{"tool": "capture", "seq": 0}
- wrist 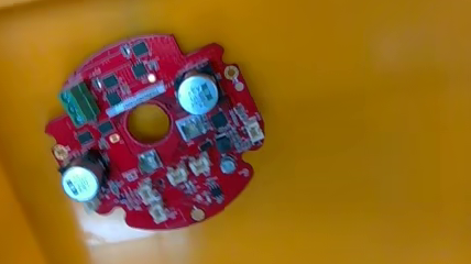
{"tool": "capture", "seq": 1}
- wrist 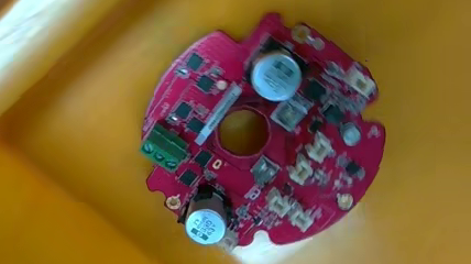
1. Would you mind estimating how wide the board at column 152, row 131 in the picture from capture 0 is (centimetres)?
About 9.1 centimeters.
